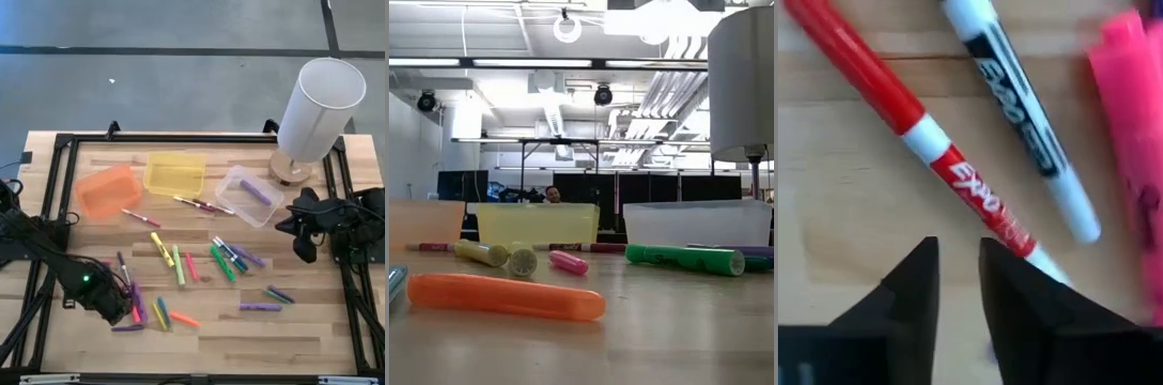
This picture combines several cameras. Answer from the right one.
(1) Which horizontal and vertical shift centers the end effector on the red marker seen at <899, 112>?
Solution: Left by 2.0 cm, up by 4.3 cm
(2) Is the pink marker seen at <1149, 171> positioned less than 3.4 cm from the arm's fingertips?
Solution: No
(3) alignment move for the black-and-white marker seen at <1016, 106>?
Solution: Right by 1.5 cm, up by 4.5 cm
